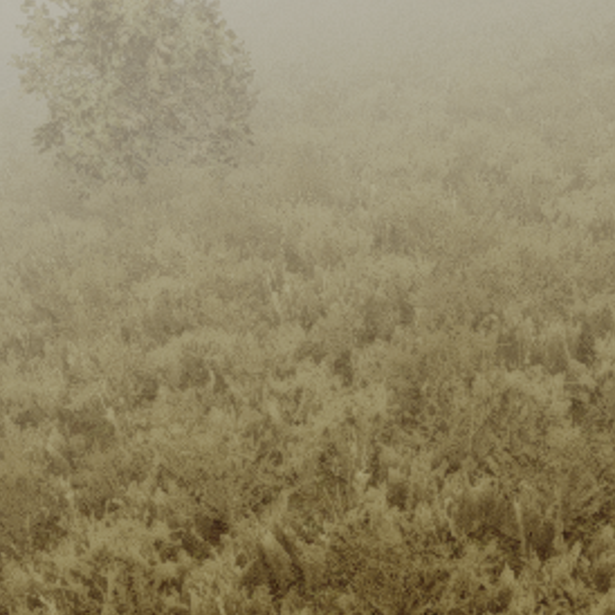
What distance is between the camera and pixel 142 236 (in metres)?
7.44

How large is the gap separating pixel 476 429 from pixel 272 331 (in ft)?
7.63

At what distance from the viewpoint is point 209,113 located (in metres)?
10.5

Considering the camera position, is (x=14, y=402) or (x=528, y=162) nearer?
(x=14, y=402)

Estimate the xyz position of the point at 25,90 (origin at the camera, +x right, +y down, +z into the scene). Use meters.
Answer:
(-3.68, -2.74, 9.42)

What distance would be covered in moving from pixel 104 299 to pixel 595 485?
4413mm

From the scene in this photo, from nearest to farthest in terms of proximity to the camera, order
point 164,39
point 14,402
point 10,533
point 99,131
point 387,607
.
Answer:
point 387,607
point 10,533
point 14,402
point 99,131
point 164,39

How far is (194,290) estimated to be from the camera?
6400 mm

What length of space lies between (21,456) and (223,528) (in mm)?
1299

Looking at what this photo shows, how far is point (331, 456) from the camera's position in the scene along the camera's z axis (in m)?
4.32

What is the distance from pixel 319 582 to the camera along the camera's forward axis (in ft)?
12.1

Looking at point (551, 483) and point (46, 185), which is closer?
point (551, 483)

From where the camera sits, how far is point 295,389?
4780 mm

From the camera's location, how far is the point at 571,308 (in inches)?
196

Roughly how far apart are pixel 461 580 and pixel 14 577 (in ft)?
7.57

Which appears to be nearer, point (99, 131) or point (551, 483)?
point (551, 483)

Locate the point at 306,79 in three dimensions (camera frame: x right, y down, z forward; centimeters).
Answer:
(-11, -418, 1431)

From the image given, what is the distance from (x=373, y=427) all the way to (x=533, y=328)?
1.59 meters

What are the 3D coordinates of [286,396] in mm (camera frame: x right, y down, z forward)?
(-174, 659, 5141)

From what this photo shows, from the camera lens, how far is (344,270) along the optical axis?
653 centimetres

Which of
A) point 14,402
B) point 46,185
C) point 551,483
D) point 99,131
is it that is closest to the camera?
point 551,483

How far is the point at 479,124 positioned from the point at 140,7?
420cm

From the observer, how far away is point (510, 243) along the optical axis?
565cm
